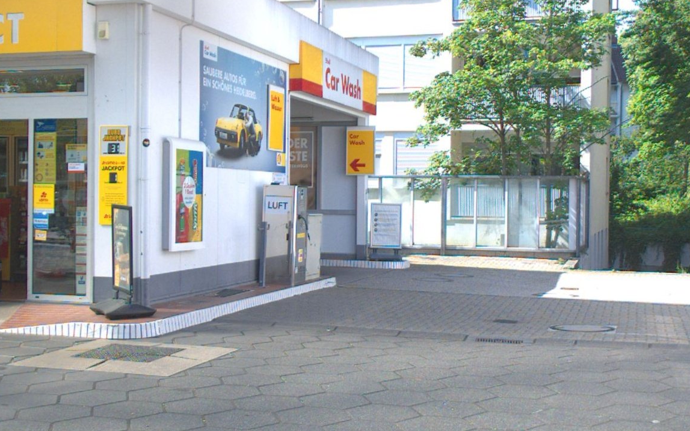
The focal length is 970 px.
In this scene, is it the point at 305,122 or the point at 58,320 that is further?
the point at 305,122

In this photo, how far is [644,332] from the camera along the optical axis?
1104cm

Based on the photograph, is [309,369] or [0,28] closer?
[309,369]

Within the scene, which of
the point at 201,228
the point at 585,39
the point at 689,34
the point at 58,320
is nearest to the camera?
the point at 58,320

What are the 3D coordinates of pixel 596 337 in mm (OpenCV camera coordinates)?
(2744, 1267, 10593)

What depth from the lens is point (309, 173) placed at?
21.3 meters

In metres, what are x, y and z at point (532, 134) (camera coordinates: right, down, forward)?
(4.51, -1.85, 23.40)

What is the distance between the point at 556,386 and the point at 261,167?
27.1ft

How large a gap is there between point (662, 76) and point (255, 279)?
2740 cm

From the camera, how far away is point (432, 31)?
28.7m

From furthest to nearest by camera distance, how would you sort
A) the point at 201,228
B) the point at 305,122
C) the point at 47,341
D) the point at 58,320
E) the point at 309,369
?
the point at 305,122 → the point at 201,228 → the point at 58,320 → the point at 47,341 → the point at 309,369

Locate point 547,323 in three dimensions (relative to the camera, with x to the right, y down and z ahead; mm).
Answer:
(2542, 1290, 12203)

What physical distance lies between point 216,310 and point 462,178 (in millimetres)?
15004

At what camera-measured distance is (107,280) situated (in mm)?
11426

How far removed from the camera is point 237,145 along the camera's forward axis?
46.4 feet

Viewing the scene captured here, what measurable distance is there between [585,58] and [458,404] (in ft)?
62.3

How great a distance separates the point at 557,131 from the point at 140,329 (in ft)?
51.0

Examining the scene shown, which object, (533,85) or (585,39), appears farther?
(533,85)

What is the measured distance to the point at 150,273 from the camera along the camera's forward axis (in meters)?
11.4

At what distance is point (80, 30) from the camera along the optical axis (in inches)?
438

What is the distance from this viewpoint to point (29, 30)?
1128 cm

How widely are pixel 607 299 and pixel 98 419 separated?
397 inches

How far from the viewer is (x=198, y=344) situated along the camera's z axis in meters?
9.66
